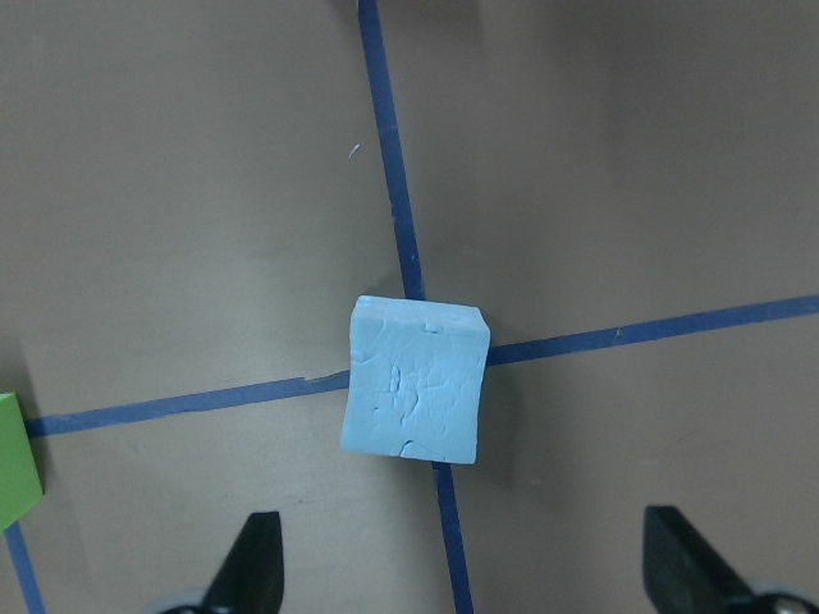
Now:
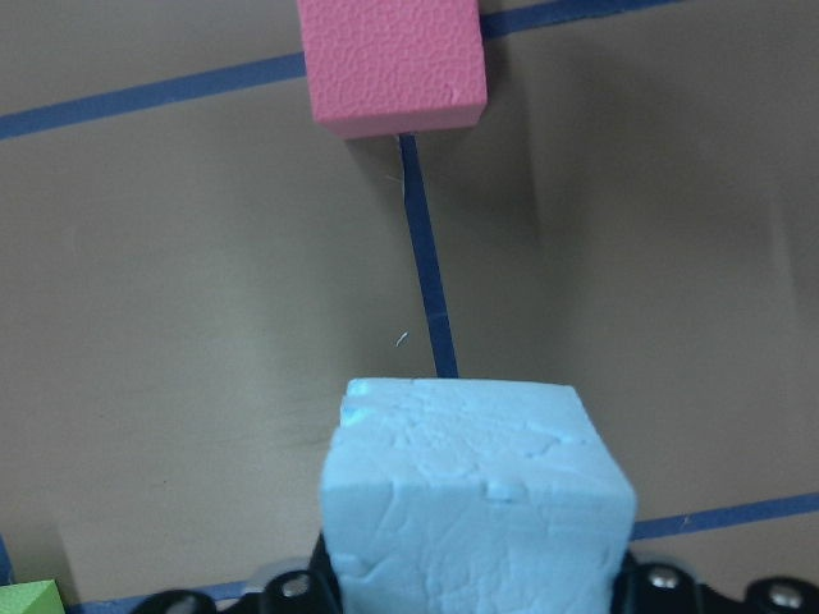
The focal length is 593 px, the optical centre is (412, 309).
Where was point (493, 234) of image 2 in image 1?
[441, 47]
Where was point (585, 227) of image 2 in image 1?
[527, 42]
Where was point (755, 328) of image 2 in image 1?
[683, 145]
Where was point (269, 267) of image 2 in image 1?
[227, 76]
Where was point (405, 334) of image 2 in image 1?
[357, 146]
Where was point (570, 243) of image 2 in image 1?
[513, 58]
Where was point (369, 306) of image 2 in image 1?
[323, 117]
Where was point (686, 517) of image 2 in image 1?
[618, 330]
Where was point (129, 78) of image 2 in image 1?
out of view
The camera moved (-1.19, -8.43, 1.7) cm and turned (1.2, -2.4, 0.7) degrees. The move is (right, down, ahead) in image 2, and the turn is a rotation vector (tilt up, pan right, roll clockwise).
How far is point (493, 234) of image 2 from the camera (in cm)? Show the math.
Same point in image 1: (441, 47)
Lens distortion: small
With the camera's turn undone = (441, 47) rotated by (-1.2, 2.4, -0.7) degrees = (462, 61)
Disparity in y = 61 − 234 = -173 px
Pixels from centre = 61 − 309 = -248 px
Depth = (focal length × move down − pixels from centre × move ahead) ÷ disparity = (593 × (-8.43) − (-248) × 1.7) ÷ (-173) = (-4998.99 − (-421.6)) ÷ (-173) = -4577.39 ÷ (-173) = 26.5 cm
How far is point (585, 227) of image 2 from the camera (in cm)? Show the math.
Same point in image 1: (527, 42)
Lens distortion: small
With the camera's turn undone = (527, 42) rotated by (-1.2, 2.4, -0.7) degrees = (549, 53)
Disparity in y = 53 − 227 = -174 px
Pixels from centre = 53 − 309 = -256 px
Depth = (focal length × move down − pixels from centre × move ahead) ÷ disparity = (593 × (-8.43) − (-256) × 1.7) ÷ (-174) = (-4998.99 − (-435.2)) ÷ (-174) = -4563.79 ÷ (-174) = 26.2 cm
